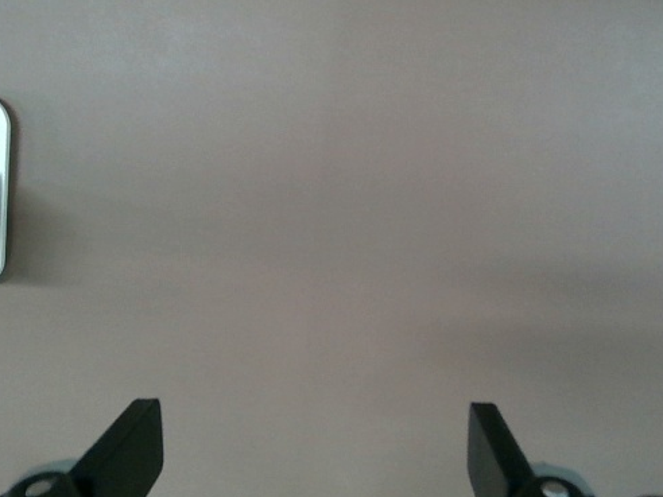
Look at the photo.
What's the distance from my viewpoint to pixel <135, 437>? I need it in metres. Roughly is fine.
~0.14 m

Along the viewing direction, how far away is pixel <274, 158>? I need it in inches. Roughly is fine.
~22 in

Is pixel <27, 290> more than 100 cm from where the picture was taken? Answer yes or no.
no

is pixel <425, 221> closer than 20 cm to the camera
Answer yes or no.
no

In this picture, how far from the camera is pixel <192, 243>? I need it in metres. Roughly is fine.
~0.60 m

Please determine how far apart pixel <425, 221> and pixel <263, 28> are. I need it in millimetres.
~268 mm

